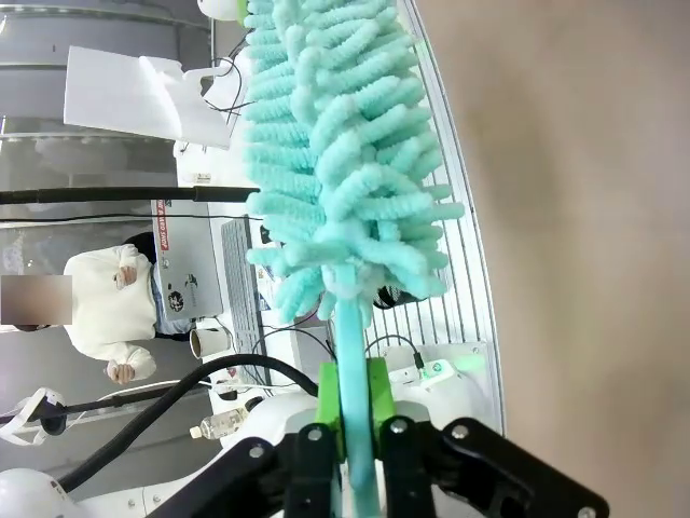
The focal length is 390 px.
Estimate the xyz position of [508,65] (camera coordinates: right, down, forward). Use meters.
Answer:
(0.207, -0.251, 0.403)

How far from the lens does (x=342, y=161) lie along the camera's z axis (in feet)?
0.364

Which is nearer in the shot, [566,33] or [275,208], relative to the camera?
[275,208]

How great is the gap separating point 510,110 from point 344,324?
40.9 centimetres

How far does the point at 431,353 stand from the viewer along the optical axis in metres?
0.590

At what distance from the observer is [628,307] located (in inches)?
11.95

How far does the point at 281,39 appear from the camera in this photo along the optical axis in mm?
126

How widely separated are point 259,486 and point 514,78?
18.96 inches

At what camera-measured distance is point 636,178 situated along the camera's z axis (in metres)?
0.291

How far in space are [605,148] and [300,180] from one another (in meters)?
0.354

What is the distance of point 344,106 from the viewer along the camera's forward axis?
0.113 m

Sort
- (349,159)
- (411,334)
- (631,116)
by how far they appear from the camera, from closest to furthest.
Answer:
(349,159), (631,116), (411,334)

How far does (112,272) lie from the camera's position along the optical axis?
61.57 inches

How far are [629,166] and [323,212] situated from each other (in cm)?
34.7

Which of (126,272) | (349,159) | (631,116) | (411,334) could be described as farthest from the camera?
(126,272)

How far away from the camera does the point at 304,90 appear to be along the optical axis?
4.54 inches

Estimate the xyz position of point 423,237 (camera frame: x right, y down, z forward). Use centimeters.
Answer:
(2.7, -1.1, 12.4)

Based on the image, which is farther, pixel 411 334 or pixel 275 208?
pixel 411 334

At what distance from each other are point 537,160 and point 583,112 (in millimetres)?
78

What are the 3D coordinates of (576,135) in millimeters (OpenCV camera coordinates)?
(250, -143, 344)

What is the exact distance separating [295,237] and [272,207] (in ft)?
0.040

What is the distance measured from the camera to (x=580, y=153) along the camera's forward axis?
34.2 cm

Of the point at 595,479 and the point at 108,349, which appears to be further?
the point at 108,349
